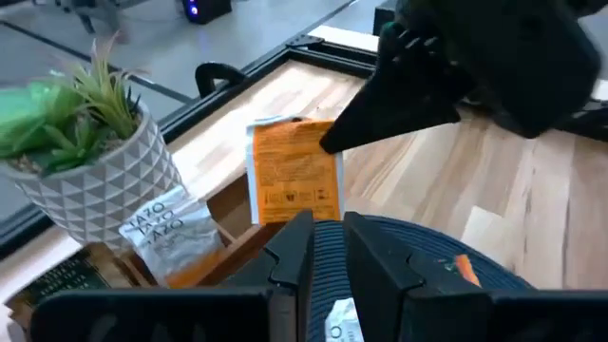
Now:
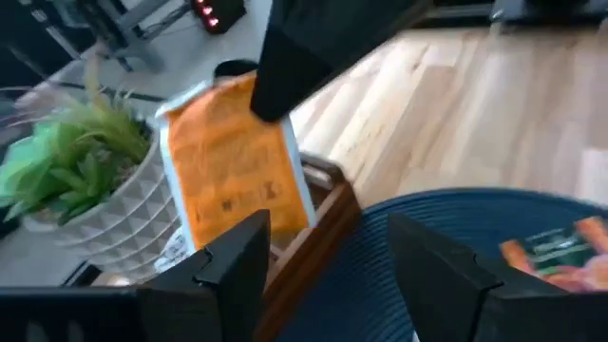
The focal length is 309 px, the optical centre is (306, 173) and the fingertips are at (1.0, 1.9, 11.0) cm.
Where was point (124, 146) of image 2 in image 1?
[116, 121]
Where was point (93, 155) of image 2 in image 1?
[87, 122]
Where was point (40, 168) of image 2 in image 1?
[34, 122]
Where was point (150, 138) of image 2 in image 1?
[137, 118]
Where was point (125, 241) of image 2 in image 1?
[96, 204]
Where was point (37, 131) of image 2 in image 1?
[35, 88]
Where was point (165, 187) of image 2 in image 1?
[144, 163]
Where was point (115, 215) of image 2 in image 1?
[95, 178]
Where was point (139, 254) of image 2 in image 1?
[104, 217]
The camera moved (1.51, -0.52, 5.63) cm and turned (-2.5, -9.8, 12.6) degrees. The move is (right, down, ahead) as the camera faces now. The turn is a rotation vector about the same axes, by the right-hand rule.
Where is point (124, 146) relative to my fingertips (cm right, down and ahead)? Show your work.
Match in image 1: (116, 121)
Lens distortion: small
Corrected for the turn = (116, 121) rotated by (2.5, 9.8, -12.6) degrees = (174, 146)
Disparity in x = 174 - 124 = 50 px
Pixels from centre = 174 - 306 = -132 px
Depth = (focal length * move right - pixels from centre * move ahead) / disparity = (309 * 1.51 - (-132) * 5.63) / 50 = (466.59 - (-743.16)) / 50 = 1209.75 / 50 = 24.2 cm
Right of the camera = (x - centre x) * depth / focal length = (124 - 306) * 24.2 / 309 = -14.3 cm
Down from the camera = (y - centre y) * depth / focal length = (146 - 173) * 24.2 / 309 = -2.1 cm
Offset = (right, down, depth) - fingertips = (-14.3, -2.1, 24.2) - (1.0, 1.9, 11.0) = (-15.3, -4.0, 13.2) cm
Would the fingertips close on that exact spot? no
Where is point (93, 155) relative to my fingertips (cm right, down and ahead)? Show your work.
Match in image 1: (87, 122)
Lens distortion: small
Corrected for the turn = (87, 122) rotated by (2.5, 9.8, -12.6) degrees = (151, 153)
Disparity in x = 151 - 93 = 58 px
Pixels from centre = 151 - 306 = -155 px
Depth = (focal length * move right - pixels from centre * move ahead) / disparity = (309 * 1.51 - (-155) * 5.63) / 58 = (466.59 - (-872.65)) / 58 = 1339.24 / 58 = 23.1 cm
Right of the camera: about -16.1 cm
Down from the camera: about -1.4 cm
Offset = (right, down, depth) - fingertips = (-16.1, -1.4, 23.1) - (1.0, 1.9, 11.0) = (-17.1, -3.3, 12.1) cm
Would the fingertips close on that exact spot? no
